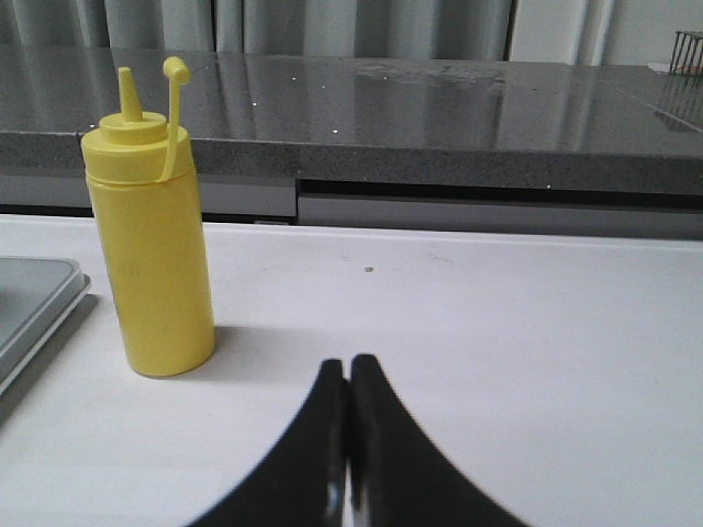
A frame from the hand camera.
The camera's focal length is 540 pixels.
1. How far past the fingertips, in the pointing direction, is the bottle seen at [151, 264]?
20.8 centimeters
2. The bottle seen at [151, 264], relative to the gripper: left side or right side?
Left
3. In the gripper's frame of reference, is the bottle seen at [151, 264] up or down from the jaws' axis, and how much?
Down by 5.3 centimeters
